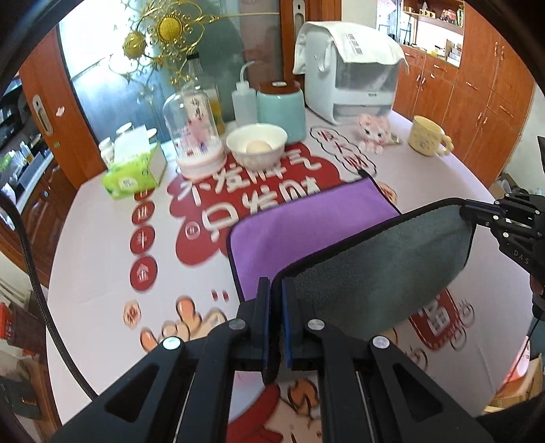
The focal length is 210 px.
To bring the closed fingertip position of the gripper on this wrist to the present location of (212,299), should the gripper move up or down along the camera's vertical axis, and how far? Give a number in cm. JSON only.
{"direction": "down", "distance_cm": 5.3}

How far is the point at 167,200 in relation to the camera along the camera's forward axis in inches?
14.43

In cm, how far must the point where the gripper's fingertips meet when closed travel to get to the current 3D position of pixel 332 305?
4.8

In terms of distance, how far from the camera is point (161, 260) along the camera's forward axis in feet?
0.954

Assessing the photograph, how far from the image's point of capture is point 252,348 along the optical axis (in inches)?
2.74

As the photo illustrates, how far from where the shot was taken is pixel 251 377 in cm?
19.6

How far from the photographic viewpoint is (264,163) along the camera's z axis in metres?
0.364

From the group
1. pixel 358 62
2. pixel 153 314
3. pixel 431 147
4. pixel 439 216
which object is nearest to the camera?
pixel 439 216

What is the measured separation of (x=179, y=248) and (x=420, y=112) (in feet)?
7.391

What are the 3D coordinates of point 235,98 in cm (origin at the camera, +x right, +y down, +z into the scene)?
(-8.8, -32.3, 43.6)

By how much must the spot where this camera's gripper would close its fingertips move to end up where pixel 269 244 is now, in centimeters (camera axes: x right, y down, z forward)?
(-0.1, -1.6, 16.2)

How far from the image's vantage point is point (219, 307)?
24.7 centimetres

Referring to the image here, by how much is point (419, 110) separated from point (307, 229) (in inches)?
82.88

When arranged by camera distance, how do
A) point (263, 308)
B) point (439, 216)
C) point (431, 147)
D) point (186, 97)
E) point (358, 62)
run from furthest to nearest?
point (431, 147) → point (358, 62) → point (186, 97) → point (439, 216) → point (263, 308)

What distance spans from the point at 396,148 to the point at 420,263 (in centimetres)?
41.4

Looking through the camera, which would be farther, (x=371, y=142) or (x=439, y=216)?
(x=371, y=142)

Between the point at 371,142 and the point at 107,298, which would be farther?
the point at 371,142

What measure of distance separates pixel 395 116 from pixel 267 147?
0.555m

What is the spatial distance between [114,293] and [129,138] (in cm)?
31.7

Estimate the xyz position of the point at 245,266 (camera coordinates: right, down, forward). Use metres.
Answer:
(-0.034, 0.048, 0.275)

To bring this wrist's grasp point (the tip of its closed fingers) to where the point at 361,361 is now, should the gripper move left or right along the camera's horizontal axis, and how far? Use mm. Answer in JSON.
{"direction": "right", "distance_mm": 34}

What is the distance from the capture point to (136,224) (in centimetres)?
33.8

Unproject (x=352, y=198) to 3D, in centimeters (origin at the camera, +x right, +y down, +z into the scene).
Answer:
(13.9, -5.5, 33.6)

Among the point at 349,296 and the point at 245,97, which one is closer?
the point at 349,296

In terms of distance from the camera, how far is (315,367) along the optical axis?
2.62 inches

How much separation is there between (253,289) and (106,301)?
248 millimetres

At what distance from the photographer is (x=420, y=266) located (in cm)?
16.2
